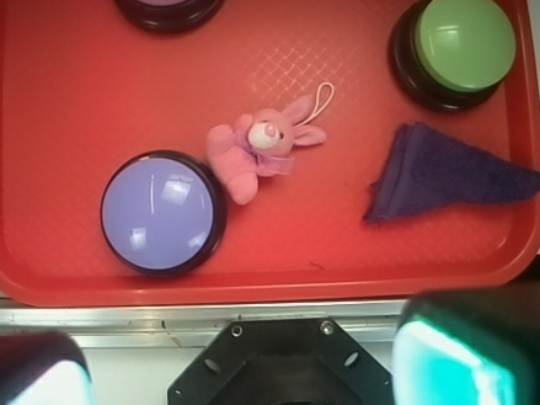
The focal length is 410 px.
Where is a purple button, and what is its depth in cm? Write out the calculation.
Pixel: (159, 214)
Endpoints: (101, 212), (226, 212)
Apparent span = 226 - 101 = 125 px
Real span ~ 8.5 cm
Depth = focal length * real span / apparent span = 410 * 8.5 / 125 = 27.9 cm
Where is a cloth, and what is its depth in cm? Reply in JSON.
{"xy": [447, 175], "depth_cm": 28.1}
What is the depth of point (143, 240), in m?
0.271
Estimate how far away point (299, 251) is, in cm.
29.7
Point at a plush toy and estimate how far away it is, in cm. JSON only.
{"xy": [257, 144], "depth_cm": 26.8}
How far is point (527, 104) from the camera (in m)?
0.286
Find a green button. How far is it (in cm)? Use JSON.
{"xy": [461, 46], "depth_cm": 26.9}
